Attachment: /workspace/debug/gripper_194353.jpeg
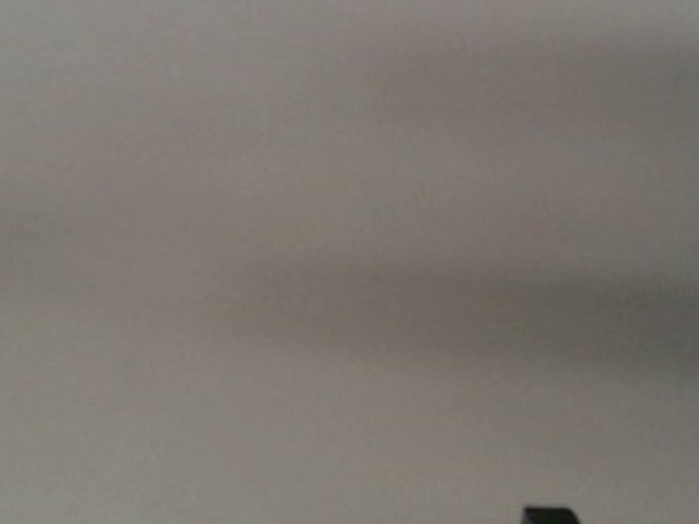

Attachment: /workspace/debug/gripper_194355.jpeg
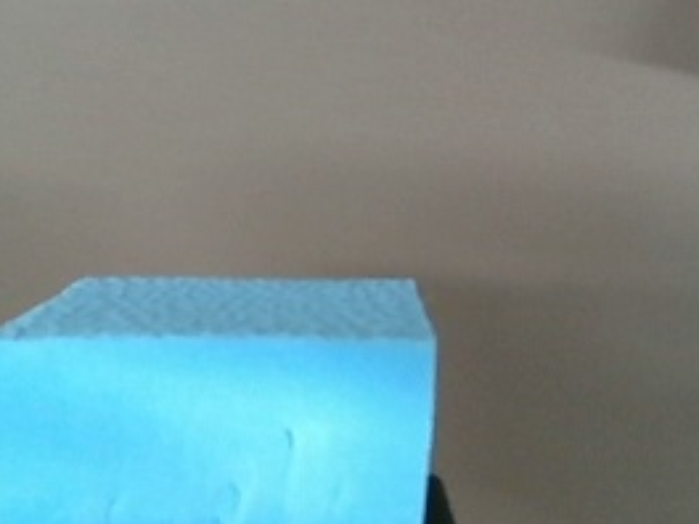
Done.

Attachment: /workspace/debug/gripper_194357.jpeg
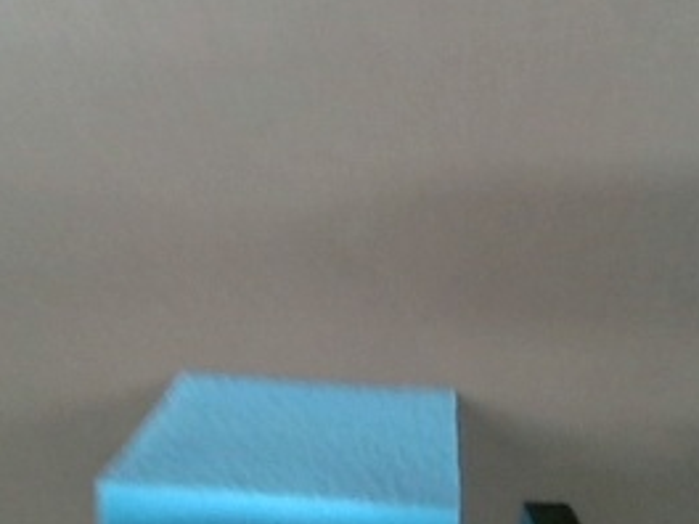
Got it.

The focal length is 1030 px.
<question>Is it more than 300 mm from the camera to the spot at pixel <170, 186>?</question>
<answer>no</answer>
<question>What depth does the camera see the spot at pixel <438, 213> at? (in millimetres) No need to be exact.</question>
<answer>219 mm</answer>
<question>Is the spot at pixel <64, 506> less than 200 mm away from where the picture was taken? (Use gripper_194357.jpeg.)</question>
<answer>no</answer>
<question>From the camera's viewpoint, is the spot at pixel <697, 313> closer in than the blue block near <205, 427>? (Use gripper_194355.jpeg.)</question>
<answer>no</answer>
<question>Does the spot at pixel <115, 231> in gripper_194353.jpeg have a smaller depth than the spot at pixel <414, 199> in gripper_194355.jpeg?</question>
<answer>no</answer>
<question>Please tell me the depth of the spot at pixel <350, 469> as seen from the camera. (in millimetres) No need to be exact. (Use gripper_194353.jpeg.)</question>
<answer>417 mm</answer>
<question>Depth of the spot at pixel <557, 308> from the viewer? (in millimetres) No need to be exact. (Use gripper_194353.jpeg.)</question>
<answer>387 mm</answer>
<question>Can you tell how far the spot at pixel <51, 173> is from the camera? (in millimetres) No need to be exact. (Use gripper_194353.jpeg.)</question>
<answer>375 mm</answer>
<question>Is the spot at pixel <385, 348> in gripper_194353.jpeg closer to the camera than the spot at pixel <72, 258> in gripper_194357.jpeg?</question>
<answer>no</answer>
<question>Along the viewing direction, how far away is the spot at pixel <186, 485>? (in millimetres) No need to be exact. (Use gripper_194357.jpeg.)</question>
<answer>174 mm</answer>
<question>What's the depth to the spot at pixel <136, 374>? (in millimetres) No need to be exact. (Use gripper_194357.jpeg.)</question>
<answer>232 mm</answer>
